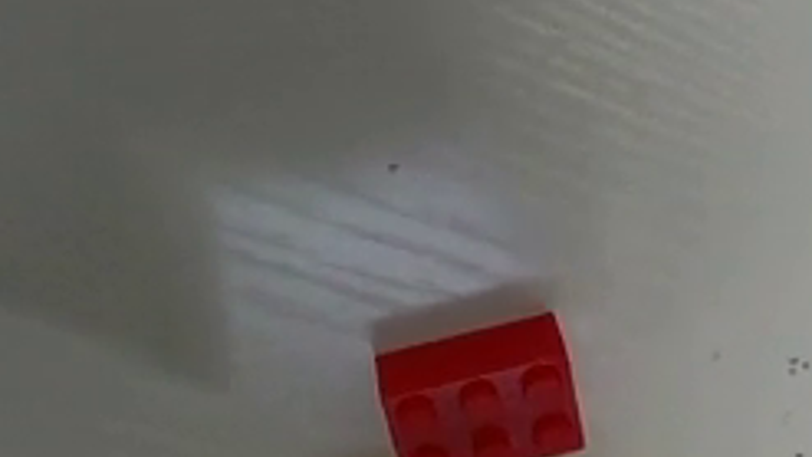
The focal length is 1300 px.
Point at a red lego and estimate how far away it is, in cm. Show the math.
Position in the image: (481, 402)
Edge pixels: (390, 424), (569, 380)
Size in the image = sqrt((569 - 390)^2 + (424 - 380)^2) = 184 px
True size: about 2.3 cm
Distance = focal length * true size / size in the image = 1300 * 2.3 / 184 = 16.2 cm
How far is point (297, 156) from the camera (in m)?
0.147
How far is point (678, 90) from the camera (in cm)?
14.8
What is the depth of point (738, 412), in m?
0.178
